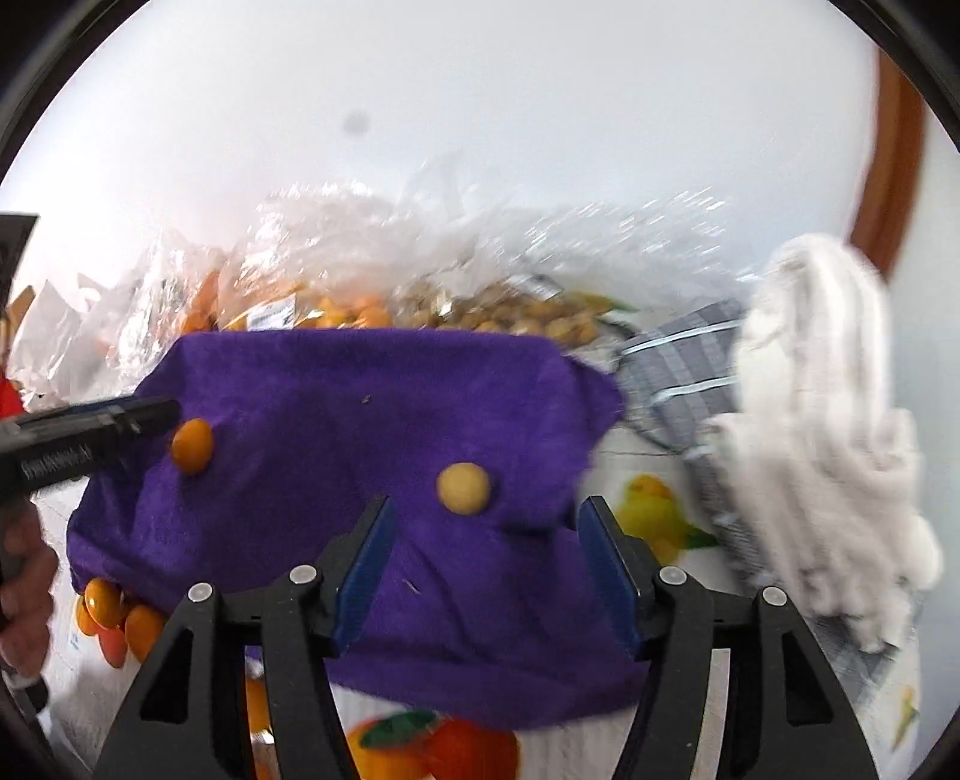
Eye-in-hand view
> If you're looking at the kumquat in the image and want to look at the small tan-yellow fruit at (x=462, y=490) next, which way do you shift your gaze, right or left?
right
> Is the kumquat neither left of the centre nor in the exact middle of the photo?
no
